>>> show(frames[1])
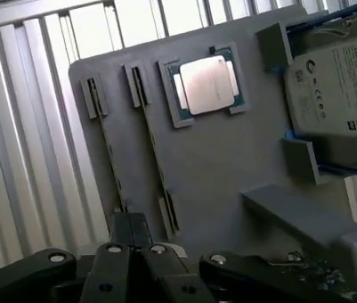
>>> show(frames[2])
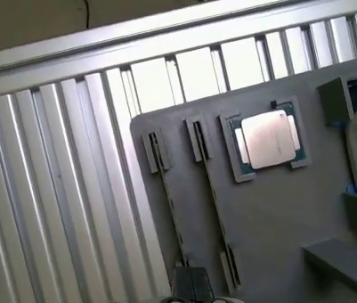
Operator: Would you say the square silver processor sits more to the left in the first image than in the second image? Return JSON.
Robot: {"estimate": "yes"}
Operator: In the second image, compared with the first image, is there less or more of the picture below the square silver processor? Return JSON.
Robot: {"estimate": "less"}
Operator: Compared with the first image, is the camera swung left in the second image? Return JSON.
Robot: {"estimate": "yes"}
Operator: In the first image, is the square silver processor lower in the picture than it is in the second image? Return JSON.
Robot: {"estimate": "no"}
